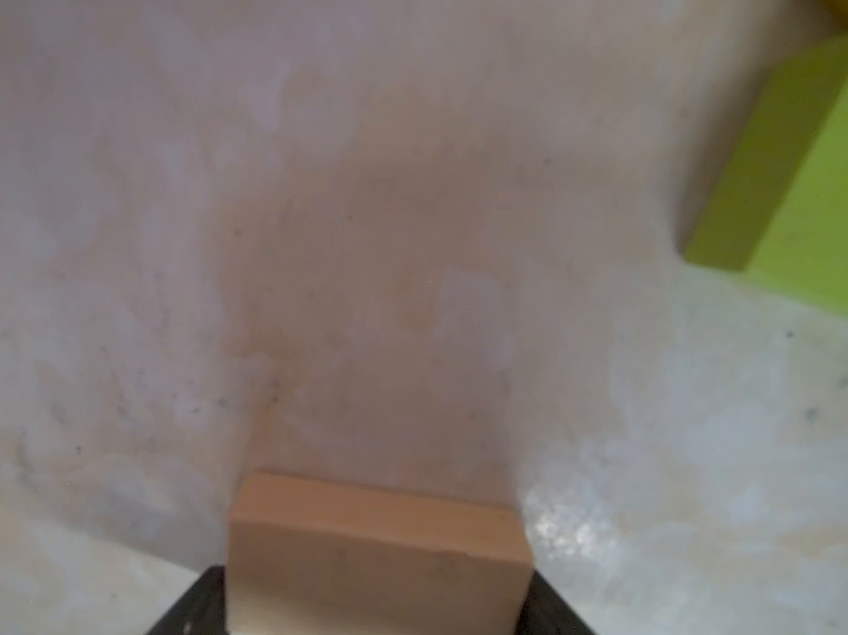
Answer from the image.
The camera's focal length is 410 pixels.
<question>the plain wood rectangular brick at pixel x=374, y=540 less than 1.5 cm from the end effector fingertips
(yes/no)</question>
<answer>No</answer>
